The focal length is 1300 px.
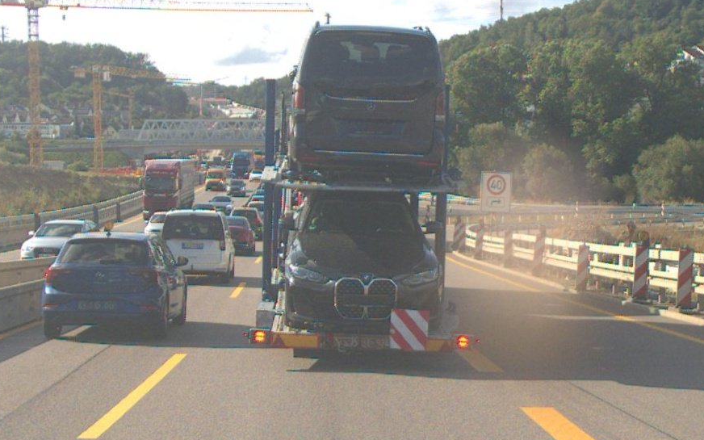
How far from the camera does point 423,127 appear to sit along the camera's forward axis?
15.1 metres

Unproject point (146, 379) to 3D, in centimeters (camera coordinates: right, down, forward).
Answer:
(-216, 159, 1374)

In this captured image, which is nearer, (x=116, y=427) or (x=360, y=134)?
(x=116, y=427)

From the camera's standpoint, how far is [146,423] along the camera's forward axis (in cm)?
1055

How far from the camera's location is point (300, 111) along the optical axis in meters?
15.0

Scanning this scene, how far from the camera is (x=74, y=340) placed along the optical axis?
17829 mm

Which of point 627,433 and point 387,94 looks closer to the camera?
point 627,433

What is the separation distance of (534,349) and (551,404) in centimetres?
556

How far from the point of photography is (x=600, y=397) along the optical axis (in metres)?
12.5

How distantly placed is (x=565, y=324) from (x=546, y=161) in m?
31.7

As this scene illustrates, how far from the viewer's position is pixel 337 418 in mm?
10875

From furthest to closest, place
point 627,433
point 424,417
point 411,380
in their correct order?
1. point 411,380
2. point 424,417
3. point 627,433

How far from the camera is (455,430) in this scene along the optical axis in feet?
33.6

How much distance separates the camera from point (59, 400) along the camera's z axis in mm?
11863

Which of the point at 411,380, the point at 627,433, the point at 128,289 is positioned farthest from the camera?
the point at 128,289

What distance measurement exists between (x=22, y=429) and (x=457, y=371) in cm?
560

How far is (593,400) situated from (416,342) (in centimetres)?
272

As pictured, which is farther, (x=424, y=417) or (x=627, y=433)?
(x=424, y=417)

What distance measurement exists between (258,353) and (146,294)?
1929 millimetres

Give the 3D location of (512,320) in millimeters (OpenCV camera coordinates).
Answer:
(2795, 1662, 22606)

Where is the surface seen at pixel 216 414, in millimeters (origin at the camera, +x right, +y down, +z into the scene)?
(-1139, 1567, 11006)

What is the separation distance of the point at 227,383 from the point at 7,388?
2182 mm

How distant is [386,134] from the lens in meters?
15.1
